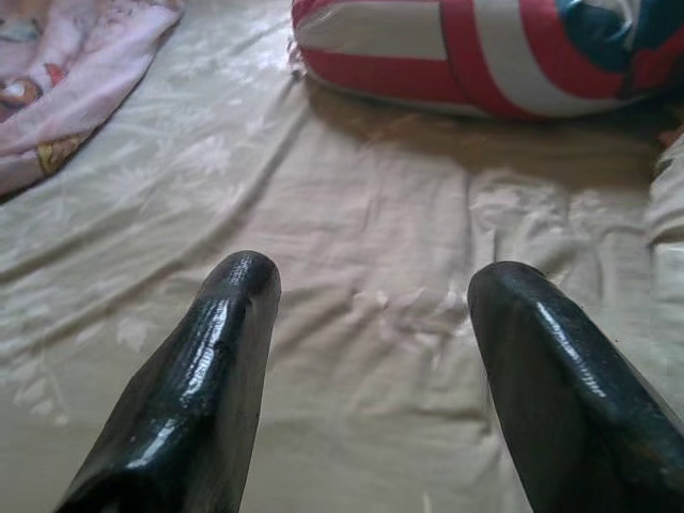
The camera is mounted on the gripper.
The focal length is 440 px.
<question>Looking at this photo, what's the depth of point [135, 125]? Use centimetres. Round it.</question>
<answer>64</answer>
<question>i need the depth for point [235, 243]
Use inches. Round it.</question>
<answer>19</answer>
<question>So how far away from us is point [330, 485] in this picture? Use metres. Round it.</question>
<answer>0.32</answer>
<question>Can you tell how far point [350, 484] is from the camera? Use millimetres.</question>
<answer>318</answer>
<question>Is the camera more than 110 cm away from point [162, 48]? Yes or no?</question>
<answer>no</answer>
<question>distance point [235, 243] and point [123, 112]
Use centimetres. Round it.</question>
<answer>35</answer>
